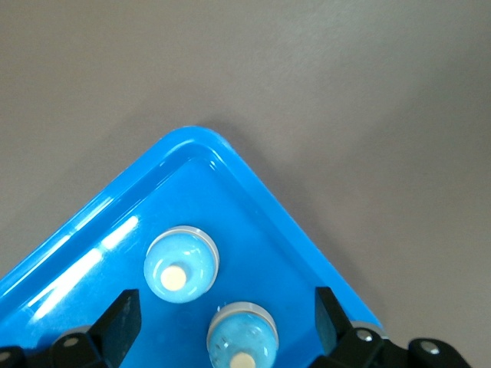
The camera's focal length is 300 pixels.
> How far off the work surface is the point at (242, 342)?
3.3 centimeters
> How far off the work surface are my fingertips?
10.7 centimeters
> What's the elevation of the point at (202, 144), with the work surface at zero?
3.1 centimeters
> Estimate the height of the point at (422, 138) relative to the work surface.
0.0 centimeters
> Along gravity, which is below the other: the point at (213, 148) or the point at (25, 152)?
The point at (25, 152)
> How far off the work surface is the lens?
26.6 centimeters
